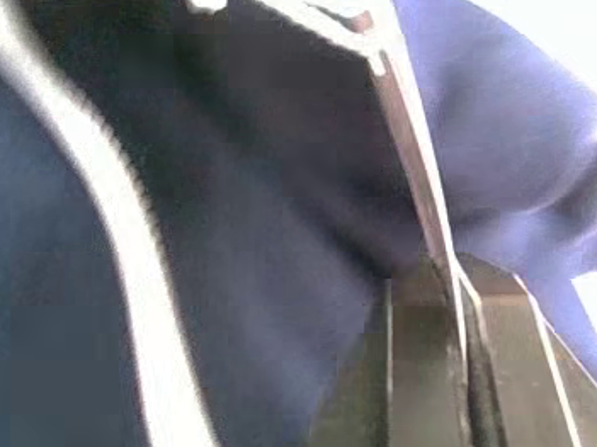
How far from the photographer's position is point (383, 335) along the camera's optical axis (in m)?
0.072

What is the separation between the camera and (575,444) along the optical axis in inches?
2.36

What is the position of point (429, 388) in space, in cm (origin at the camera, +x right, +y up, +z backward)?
(1.3, -1.6, -6.6)

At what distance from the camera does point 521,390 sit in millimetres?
64

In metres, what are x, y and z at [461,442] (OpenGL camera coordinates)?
(0.015, -0.020, -0.060)

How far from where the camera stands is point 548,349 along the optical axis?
0.069 metres

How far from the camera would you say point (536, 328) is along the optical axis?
0.071m

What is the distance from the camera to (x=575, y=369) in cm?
6.7

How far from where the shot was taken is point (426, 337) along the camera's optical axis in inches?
2.80

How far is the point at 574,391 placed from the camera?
0.065 meters

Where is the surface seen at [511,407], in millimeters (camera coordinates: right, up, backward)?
(20, -18, -63)

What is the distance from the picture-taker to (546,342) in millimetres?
70
